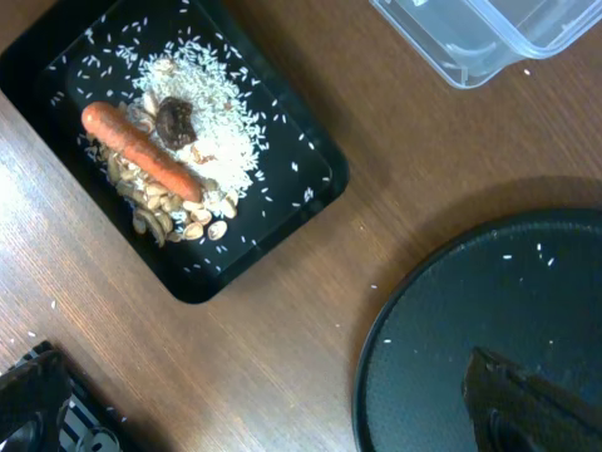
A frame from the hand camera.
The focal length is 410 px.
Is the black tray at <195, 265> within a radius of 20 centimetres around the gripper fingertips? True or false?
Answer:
False.
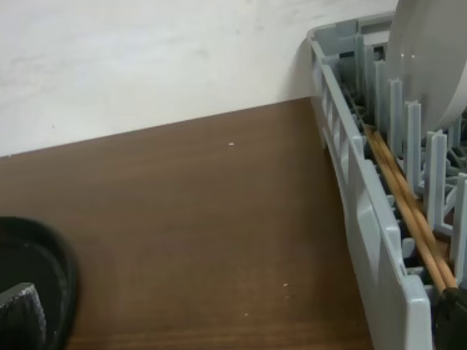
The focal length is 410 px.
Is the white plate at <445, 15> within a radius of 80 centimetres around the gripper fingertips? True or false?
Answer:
True.
